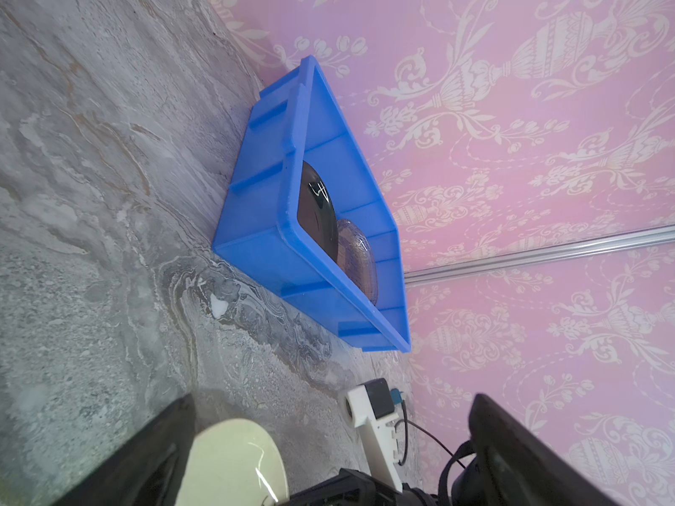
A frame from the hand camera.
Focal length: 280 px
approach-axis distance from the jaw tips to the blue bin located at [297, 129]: 21 centimetres
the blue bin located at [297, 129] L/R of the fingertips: left
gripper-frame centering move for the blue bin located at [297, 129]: left 3 centimetres, up 6 centimetres
